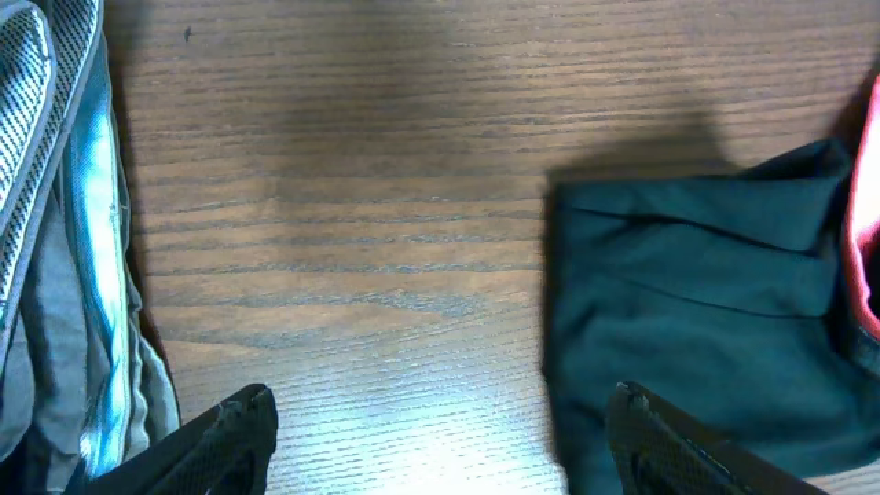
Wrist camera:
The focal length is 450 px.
In 3D, how far are the fingertips from the black garment at (x=695, y=300)?
19.3 centimeters
Do I correct left or right to get aligned with the grey garment at (x=50, y=308)?
left
how far ahead of the gripper tips is the grey garment at (x=50, y=308) along its axis
6.7 centimeters
